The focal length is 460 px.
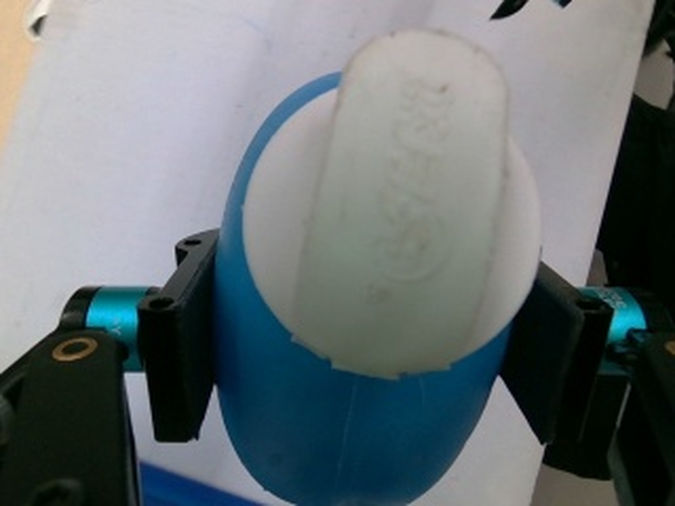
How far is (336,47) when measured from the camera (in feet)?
1.264

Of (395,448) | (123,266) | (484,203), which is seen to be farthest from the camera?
(123,266)

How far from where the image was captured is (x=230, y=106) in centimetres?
38.3

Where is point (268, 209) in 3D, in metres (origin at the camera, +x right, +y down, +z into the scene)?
(-0.011, -0.007, 0.073)

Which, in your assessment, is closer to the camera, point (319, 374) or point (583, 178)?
point (319, 374)

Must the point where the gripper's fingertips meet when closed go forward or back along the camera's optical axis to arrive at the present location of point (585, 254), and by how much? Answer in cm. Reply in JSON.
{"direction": "forward", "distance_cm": 26.1}

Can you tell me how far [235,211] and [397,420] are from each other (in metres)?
0.047

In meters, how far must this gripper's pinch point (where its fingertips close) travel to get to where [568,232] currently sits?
0.320

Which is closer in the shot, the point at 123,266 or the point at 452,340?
the point at 452,340

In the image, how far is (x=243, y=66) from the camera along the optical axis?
385 millimetres

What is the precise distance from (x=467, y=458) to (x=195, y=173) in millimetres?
319

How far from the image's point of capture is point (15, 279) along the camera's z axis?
373 mm

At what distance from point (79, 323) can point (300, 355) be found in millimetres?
39

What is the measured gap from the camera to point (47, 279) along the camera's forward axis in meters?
0.373

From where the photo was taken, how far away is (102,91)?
15.08 inches

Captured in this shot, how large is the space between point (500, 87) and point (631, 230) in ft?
1.766

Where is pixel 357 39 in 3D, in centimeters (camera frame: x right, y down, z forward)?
(1.6, -18.0, 38.6)

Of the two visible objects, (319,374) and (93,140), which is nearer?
(319,374)

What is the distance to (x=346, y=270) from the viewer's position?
0.063 m

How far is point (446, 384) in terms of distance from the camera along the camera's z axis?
81 millimetres

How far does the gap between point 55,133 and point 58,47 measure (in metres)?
0.078

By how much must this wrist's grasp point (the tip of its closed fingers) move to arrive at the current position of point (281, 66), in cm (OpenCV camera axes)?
(-5.1, -16.6, 27.1)

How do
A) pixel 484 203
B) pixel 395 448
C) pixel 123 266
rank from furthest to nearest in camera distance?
pixel 123 266, pixel 395 448, pixel 484 203

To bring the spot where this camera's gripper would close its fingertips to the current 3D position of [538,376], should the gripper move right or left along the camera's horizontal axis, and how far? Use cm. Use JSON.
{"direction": "right", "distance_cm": 3.4}

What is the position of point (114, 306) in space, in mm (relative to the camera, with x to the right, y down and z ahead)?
(-40, 10, 80)

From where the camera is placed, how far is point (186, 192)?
0.378 meters

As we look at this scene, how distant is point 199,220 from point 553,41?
0.328 meters
